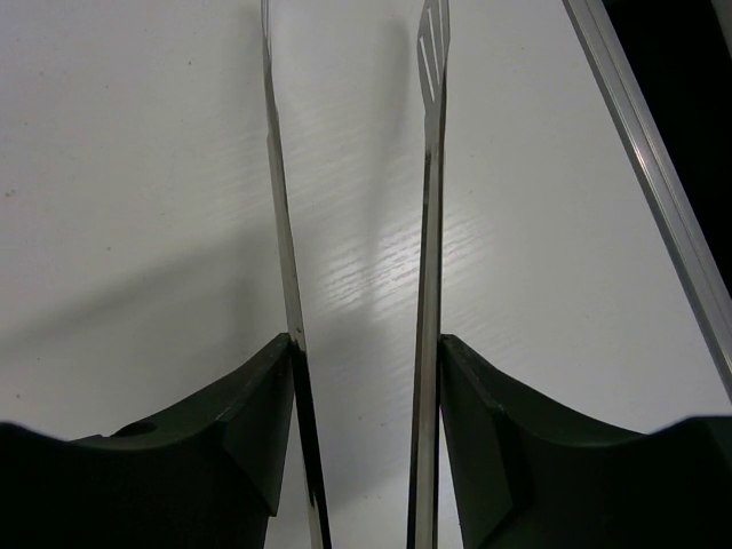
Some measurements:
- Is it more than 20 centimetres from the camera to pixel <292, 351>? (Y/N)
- N.
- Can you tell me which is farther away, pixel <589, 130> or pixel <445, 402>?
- Pixel <589, 130>.
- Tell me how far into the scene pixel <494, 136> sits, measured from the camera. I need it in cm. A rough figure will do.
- 23 centimetres.
